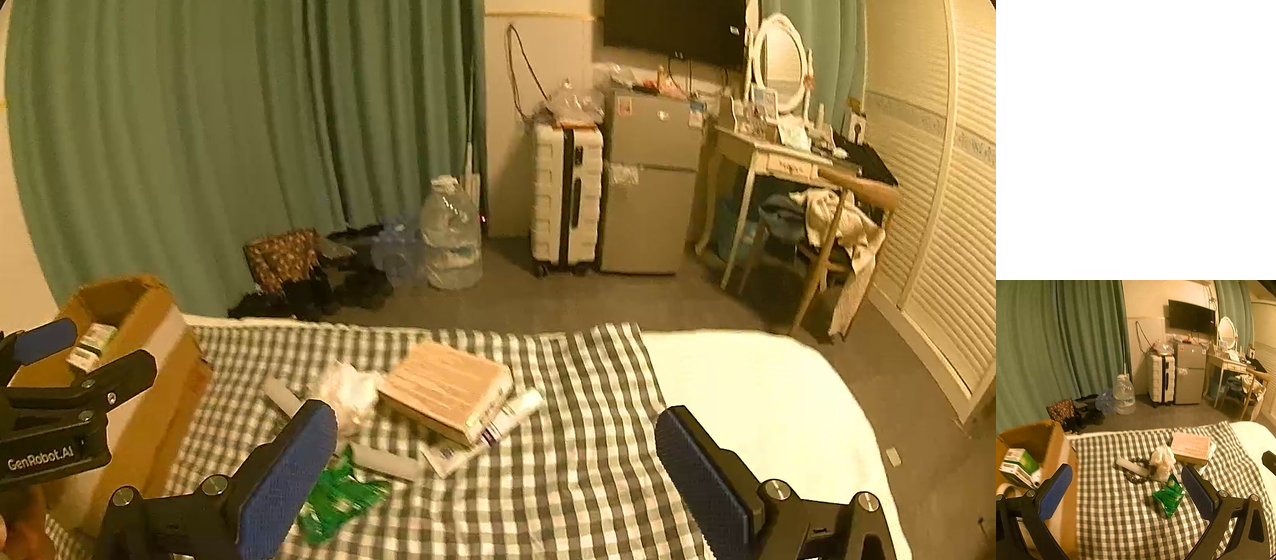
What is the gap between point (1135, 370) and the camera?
176.2 cm

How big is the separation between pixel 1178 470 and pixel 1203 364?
1.50 meters

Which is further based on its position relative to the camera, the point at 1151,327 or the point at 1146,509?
the point at 1151,327

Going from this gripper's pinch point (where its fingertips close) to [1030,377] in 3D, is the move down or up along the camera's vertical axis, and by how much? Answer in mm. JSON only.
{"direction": "up", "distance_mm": 466}

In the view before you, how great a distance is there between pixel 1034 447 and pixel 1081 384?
177.5 cm

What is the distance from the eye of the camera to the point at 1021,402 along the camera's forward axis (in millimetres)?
786

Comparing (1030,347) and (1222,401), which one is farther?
(1222,401)

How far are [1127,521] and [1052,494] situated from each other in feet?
0.69

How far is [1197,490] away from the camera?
7.4 centimetres

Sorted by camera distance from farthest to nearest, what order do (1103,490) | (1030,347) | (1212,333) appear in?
(1212,333) → (1030,347) → (1103,490)

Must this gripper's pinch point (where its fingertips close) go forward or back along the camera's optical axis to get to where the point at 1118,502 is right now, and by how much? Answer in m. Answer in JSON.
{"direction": "forward", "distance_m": 0.108}

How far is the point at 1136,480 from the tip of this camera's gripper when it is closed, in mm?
175

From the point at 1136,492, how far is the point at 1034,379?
4.420ft

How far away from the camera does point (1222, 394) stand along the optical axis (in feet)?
4.99

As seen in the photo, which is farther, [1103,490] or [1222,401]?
[1222,401]

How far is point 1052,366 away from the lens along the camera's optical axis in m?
1.28

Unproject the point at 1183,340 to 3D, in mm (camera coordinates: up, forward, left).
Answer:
(951, 1308, -578)

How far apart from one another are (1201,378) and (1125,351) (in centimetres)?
104.3

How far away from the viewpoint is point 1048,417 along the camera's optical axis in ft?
4.03

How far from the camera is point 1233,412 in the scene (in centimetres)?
147.9

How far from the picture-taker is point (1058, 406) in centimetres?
138.3

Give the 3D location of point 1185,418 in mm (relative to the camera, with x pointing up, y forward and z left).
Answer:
(23, 1444, -571)

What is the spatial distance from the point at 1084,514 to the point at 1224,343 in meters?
2.23

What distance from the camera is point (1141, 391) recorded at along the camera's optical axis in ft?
6.35

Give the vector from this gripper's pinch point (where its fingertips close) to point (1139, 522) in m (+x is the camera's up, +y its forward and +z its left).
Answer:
(-0.156, 0.073, -0.021)

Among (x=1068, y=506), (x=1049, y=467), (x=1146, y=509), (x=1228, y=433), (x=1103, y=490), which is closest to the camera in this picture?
(x=1049, y=467)

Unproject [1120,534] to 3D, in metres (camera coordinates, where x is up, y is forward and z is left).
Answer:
(-0.216, 0.181, 0.024)
